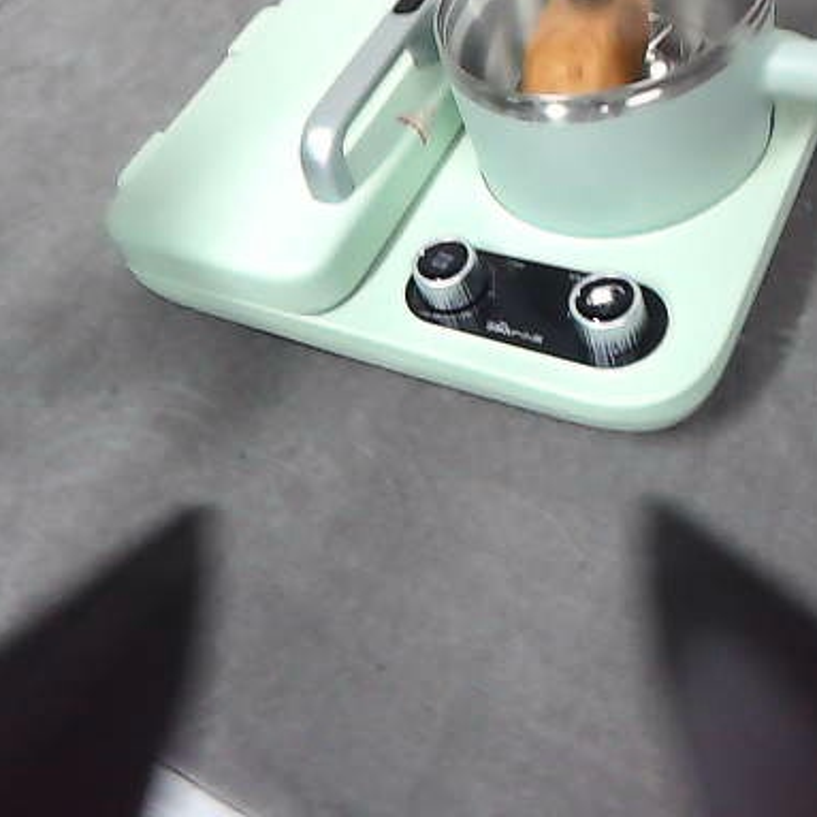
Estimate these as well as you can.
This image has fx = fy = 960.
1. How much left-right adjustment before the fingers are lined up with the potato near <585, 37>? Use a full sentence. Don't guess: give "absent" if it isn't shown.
Lining my fingers up with the potato near <585, 37> takes a sideways move of 7.8 centimetres to the right.
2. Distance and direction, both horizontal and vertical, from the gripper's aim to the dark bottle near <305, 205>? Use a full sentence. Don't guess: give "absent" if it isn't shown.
absent
